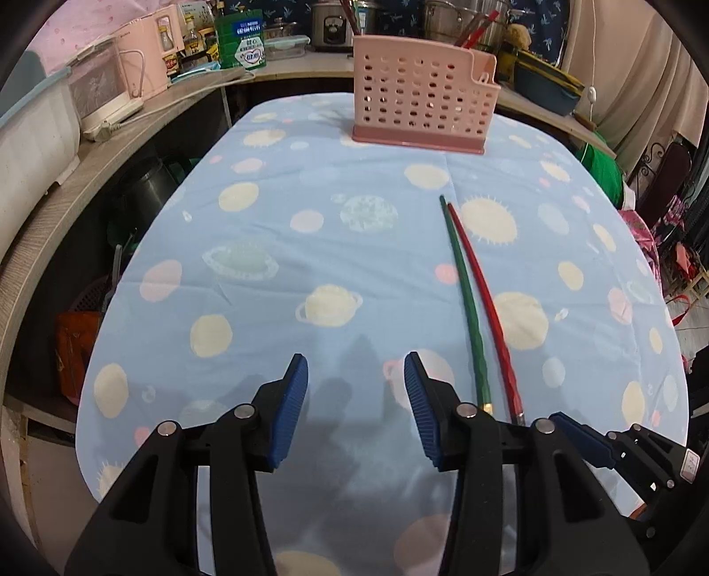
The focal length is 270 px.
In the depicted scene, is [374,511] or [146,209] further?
[146,209]

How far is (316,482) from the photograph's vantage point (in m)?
0.126

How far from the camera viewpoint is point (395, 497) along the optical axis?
12.1cm

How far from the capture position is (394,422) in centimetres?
14.7

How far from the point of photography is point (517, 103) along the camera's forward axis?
18.23 inches

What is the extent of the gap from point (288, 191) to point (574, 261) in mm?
310

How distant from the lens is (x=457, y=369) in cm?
16.5

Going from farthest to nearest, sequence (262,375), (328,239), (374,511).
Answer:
1. (328,239)
2. (262,375)
3. (374,511)

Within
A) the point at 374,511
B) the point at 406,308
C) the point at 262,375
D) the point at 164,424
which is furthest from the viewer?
the point at 406,308

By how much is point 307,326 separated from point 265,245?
0.085 m

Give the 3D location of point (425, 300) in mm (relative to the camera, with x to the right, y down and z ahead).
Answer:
(51, 9, 193)

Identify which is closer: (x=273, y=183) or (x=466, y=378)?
(x=466, y=378)

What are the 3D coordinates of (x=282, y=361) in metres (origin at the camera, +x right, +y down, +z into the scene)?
(-0.047, 0.047, 0.167)

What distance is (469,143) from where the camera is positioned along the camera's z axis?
31.0cm

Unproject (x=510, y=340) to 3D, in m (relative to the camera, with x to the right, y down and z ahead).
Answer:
(0.114, 0.039, 0.175)

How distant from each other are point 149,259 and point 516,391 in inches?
12.99

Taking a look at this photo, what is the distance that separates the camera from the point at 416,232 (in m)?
0.231

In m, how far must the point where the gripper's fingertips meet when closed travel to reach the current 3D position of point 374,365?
0.041

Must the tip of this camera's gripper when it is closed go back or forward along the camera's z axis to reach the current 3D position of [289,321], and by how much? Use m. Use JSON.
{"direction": "forward", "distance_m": 0.052}

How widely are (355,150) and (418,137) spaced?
0.086 m

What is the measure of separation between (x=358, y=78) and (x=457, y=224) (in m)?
0.210

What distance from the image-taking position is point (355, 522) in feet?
0.367

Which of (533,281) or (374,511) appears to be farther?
(533,281)

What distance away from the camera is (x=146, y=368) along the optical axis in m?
0.155

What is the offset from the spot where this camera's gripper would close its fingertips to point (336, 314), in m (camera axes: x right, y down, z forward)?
(-0.013, -0.016, 0.056)

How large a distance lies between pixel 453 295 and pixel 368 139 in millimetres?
242

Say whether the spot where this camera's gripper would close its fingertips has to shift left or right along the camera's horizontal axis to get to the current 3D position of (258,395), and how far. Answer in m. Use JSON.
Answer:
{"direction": "left", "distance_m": 0.034}
